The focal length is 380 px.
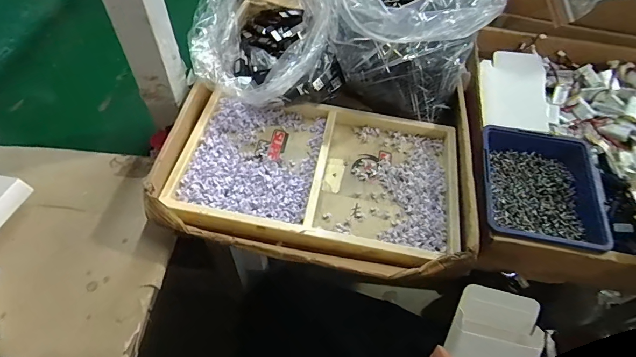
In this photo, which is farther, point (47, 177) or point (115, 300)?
point (47, 177)

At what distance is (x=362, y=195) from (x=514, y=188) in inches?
6.87

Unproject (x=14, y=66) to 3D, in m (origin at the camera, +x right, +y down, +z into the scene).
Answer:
(-0.457, -0.169, 0.573)

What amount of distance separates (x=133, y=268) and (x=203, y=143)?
0.16 m

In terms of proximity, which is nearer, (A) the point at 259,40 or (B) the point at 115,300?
(B) the point at 115,300

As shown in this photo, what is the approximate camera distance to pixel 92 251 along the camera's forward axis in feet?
1.33

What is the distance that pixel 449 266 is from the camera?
380 millimetres

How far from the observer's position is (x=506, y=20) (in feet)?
2.01

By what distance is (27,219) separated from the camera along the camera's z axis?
41.7cm

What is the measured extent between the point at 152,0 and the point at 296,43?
0.607ft

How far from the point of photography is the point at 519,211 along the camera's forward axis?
0.42 metres

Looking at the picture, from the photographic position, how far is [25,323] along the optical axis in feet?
1.19

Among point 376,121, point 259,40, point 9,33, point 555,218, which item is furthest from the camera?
point 9,33

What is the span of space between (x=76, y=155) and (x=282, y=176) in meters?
0.26

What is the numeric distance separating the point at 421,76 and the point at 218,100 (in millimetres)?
264

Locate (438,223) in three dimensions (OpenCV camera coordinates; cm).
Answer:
(13.5, 5.1, 42.6)

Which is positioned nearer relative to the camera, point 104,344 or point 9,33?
point 104,344

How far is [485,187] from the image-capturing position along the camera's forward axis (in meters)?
0.41

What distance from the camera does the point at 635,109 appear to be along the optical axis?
1.726 ft

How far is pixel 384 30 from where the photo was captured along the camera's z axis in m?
0.40

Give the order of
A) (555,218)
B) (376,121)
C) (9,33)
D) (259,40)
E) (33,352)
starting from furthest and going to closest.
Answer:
1. (9,33)
2. (259,40)
3. (376,121)
4. (555,218)
5. (33,352)

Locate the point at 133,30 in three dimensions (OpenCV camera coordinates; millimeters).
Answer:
(-182, -146, 376)
